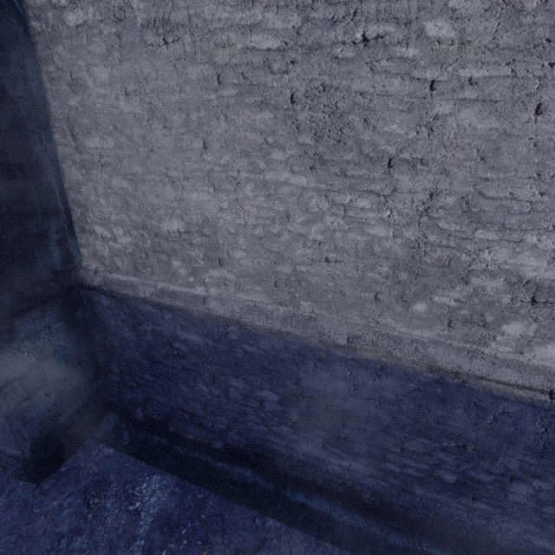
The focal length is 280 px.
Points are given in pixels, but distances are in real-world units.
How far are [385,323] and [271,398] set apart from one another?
5.28 feet

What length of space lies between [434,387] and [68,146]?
4488 mm

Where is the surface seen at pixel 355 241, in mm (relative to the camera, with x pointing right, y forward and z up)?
(687, 2428, 315)

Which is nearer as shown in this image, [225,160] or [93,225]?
[225,160]

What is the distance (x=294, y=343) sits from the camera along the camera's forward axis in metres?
2.85

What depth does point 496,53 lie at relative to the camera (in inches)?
67.6

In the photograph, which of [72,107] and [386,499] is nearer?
[72,107]

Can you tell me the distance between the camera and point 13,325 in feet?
9.77

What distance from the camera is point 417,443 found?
2863mm

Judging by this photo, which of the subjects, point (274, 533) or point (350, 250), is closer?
point (350, 250)

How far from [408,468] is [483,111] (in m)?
3.45

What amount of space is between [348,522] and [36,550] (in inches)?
136

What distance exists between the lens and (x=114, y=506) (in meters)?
3.38

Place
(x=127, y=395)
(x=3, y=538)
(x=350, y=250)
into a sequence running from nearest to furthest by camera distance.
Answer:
(x=350, y=250), (x=3, y=538), (x=127, y=395)

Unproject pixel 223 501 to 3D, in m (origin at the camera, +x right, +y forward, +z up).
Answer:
(-0.68, 3.50, -2.83)

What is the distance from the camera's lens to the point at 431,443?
280cm

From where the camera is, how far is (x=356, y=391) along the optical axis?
9.28 ft

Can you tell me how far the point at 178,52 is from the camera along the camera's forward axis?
7.59ft

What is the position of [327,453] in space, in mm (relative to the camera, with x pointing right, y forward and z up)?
(614, 3416, -2172)

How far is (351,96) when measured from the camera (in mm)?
2041

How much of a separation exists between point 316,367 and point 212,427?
6.65 ft

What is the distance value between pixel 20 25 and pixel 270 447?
5.29 metres

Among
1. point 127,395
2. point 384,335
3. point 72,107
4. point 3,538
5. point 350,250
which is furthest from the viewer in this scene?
point 127,395
